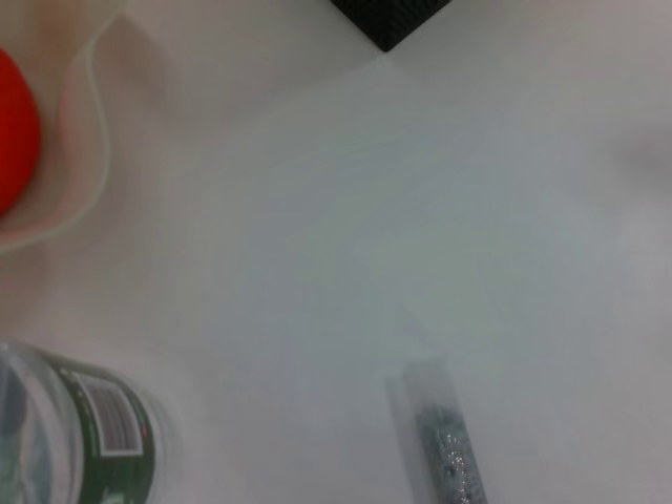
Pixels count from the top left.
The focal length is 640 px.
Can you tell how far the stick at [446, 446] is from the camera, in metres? Roughly 0.199 m from the viewpoint.
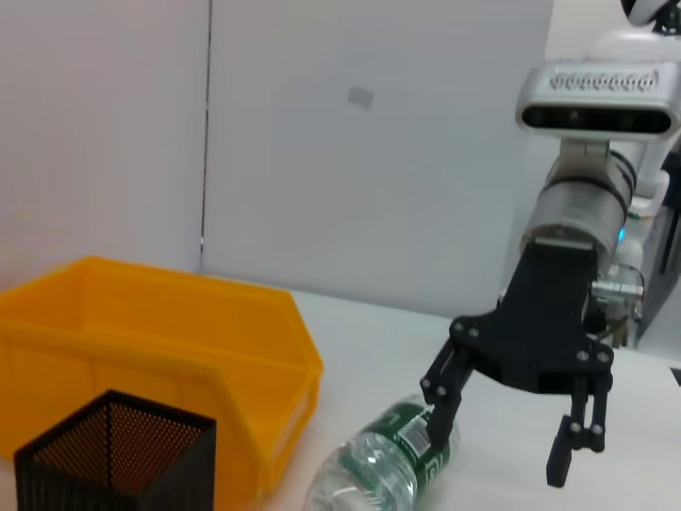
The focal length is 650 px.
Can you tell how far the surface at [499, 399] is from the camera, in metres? Roughly 0.626 m from the viewpoint.
